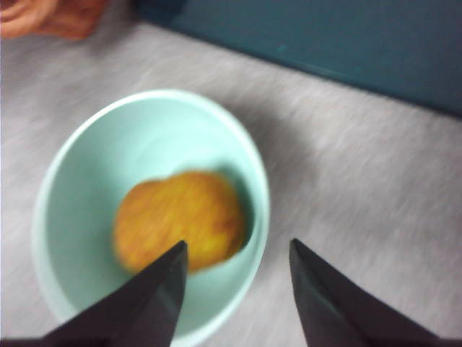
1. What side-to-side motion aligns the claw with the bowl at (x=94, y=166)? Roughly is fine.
Maybe 83 millimeters to the left.
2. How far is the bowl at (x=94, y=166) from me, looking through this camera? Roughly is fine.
189 millimeters, roughly.
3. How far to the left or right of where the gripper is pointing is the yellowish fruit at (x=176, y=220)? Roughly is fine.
Close to 31 millimeters to the left.
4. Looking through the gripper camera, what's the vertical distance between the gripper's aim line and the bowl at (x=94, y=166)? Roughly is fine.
Estimate: 7 millimeters up.
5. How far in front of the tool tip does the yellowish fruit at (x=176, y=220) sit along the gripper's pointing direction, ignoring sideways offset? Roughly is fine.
39 millimeters from the fingertips.
